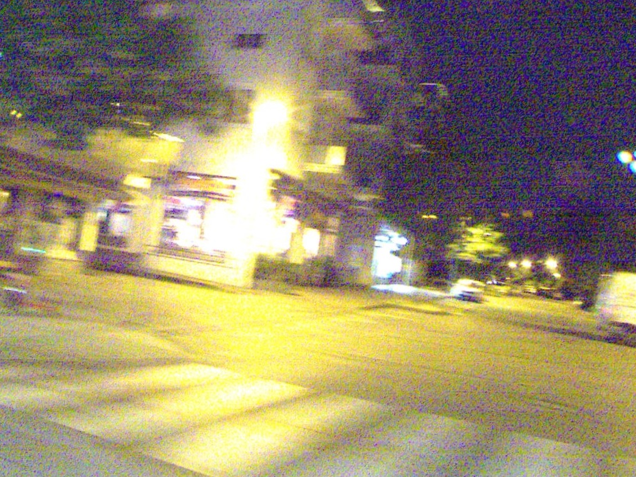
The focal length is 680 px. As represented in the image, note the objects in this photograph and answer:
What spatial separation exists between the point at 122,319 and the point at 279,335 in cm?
343

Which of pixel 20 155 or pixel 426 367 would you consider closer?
pixel 426 367

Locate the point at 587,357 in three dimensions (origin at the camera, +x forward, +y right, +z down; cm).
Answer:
(1904, 685, 298)

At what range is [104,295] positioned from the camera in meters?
15.9

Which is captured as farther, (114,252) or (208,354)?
(114,252)

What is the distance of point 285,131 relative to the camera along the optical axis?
25578mm

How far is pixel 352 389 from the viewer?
29.7 ft

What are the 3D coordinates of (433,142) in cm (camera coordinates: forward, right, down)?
(3214, 506, -416)

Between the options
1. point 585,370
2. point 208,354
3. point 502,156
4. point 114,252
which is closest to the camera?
point 208,354

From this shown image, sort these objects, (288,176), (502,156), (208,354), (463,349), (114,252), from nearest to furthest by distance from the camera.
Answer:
(208,354), (463,349), (114,252), (288,176), (502,156)

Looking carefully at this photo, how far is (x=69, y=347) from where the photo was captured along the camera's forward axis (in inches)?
336

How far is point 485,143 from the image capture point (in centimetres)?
3068

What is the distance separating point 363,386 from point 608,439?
288 centimetres

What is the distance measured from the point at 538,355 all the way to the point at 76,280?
40.2 feet

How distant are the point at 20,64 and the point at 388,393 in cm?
650

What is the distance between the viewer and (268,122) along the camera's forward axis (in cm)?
2576

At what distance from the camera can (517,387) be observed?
1133cm

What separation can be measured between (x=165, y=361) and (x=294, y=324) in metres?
8.35

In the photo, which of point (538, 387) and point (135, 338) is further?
point (538, 387)

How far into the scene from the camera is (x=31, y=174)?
48.8 ft

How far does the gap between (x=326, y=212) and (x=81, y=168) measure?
18.3 meters

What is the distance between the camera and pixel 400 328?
20218 millimetres

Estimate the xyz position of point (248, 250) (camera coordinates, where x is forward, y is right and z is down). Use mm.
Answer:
(25552, -2648, 462)
